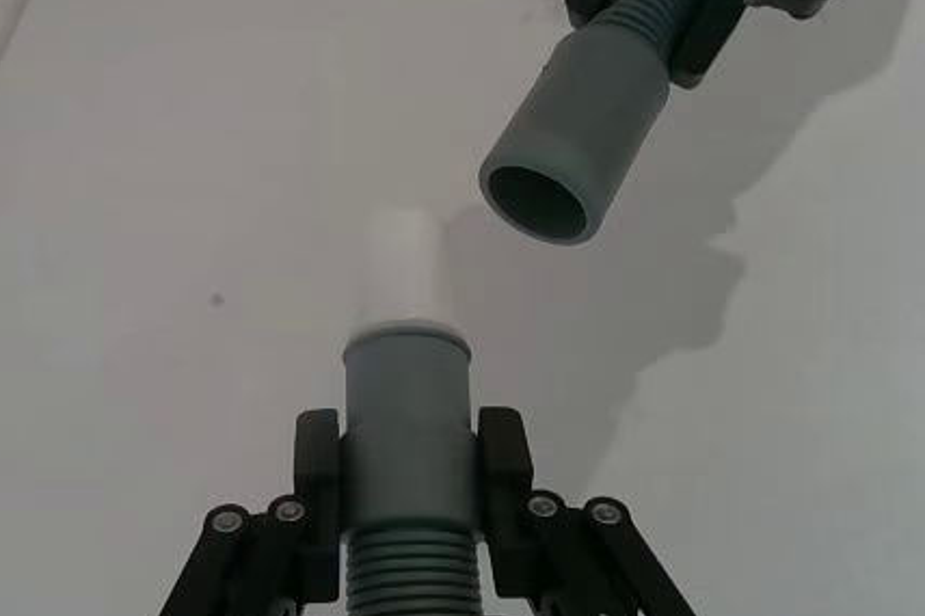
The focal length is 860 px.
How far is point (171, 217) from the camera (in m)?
0.348
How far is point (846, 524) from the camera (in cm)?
23.1
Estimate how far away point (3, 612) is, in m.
0.276
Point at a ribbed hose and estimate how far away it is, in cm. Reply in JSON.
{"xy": [407, 573], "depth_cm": 14.5}
